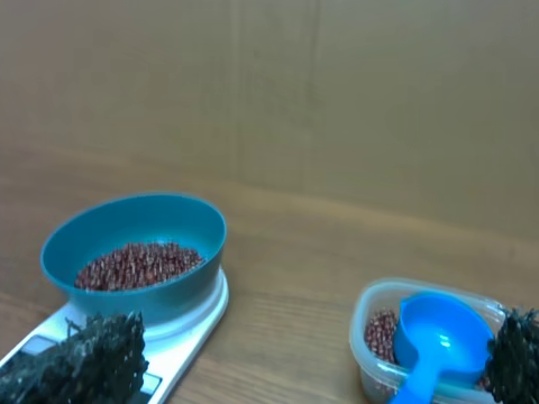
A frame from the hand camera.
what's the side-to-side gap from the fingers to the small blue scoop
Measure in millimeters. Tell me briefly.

122 mm right, more or less.

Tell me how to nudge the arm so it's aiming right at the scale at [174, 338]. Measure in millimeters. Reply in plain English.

Needs 145 mm left and 197 mm down to point at the scale.

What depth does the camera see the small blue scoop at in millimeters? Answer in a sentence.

That's 367 mm.

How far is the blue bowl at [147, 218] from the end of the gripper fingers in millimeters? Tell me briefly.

406 mm from the fingertips.

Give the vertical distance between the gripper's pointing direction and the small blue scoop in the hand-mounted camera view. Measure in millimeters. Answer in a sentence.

That's 205 mm down, gripper frame.

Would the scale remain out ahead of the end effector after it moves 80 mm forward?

yes

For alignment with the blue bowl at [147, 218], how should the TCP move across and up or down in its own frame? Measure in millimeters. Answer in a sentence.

In gripper coordinates, pointing the fingers straight at the blue bowl at [147, 218] calls for a shift of 215 mm left and 132 mm down.

